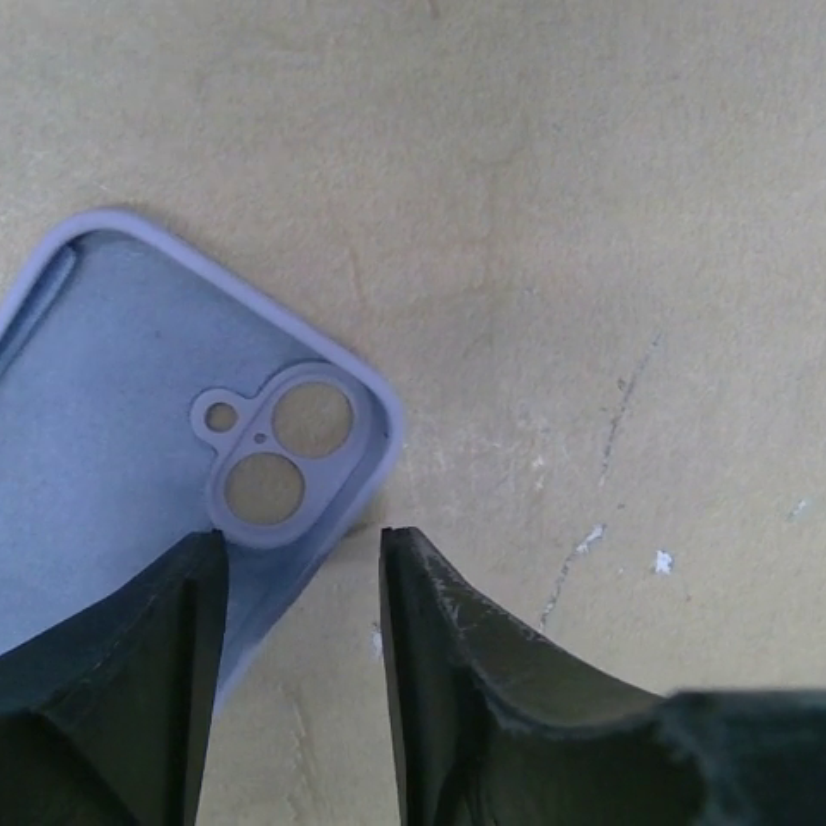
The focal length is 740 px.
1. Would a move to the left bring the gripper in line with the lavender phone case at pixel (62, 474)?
Yes
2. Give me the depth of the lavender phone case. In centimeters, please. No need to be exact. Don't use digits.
Fourteen centimetres
